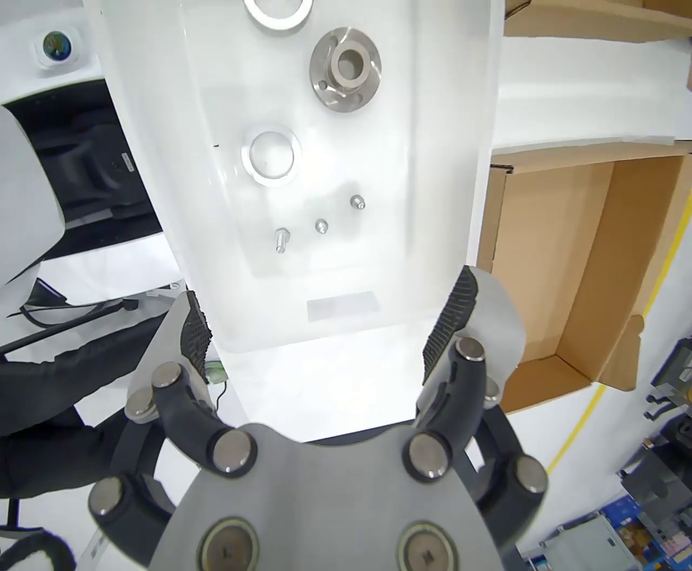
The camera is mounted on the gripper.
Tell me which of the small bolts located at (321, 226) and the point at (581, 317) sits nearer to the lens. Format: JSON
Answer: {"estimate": "small bolts located at (321, 226)"}
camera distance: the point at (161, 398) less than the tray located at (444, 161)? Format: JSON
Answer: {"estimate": true}
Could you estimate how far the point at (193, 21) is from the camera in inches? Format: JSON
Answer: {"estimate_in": 6.8}
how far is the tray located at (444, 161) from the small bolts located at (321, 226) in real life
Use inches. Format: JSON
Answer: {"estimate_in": 5.3}
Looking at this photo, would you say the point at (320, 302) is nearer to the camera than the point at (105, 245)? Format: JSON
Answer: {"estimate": true}
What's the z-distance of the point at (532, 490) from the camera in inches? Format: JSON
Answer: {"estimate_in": 2.3}
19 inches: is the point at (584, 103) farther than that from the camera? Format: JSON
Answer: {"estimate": false}
